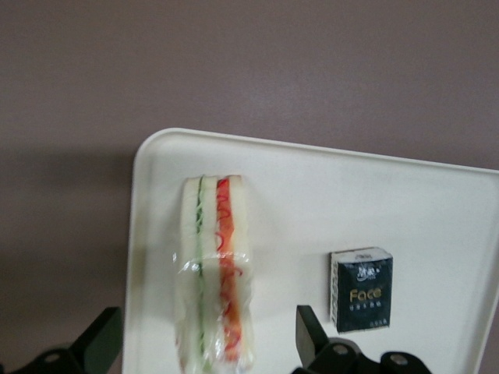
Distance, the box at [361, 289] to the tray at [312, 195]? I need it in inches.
3.7 in
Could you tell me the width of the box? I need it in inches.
2.1 in
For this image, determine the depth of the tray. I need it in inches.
11.2 in
